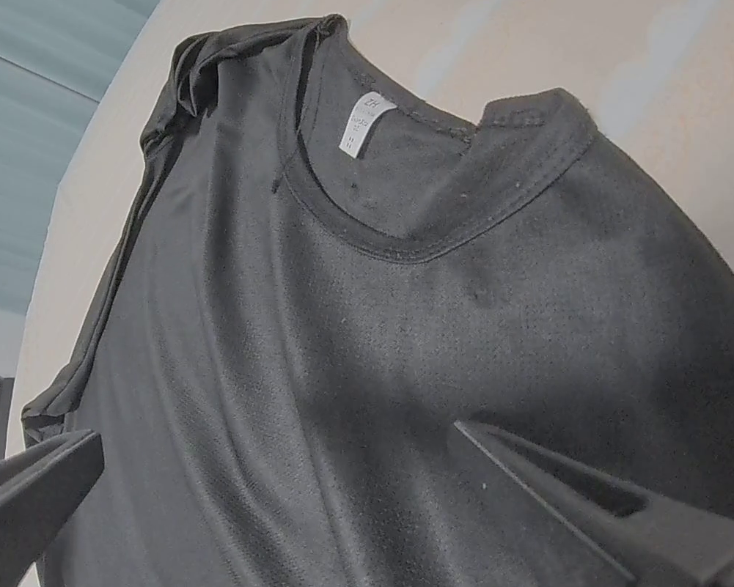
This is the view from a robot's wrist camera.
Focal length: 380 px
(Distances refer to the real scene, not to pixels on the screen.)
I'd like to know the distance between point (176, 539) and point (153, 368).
0.109 m.
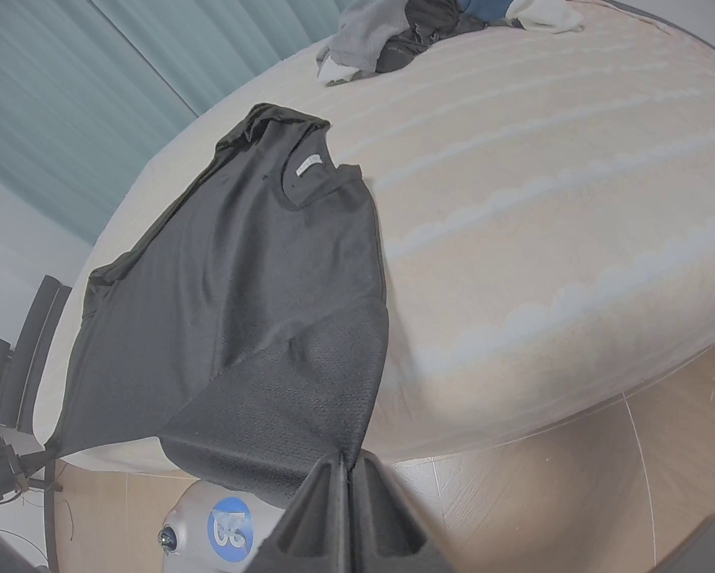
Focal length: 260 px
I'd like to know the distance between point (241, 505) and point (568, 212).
0.466 m.
